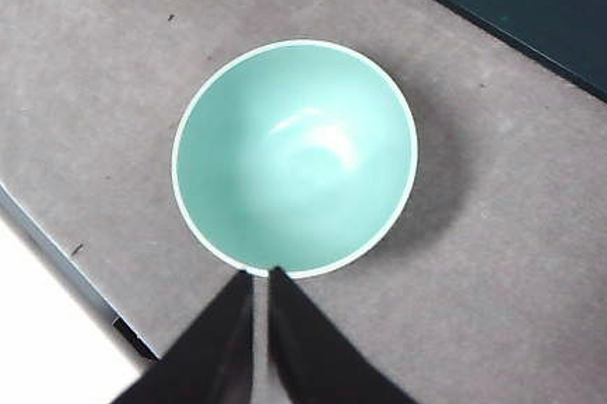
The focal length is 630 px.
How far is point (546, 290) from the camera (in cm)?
30.4
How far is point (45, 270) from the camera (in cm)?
38.1
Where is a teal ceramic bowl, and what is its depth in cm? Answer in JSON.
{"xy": [294, 154], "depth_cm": 36.1}
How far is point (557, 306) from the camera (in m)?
0.300
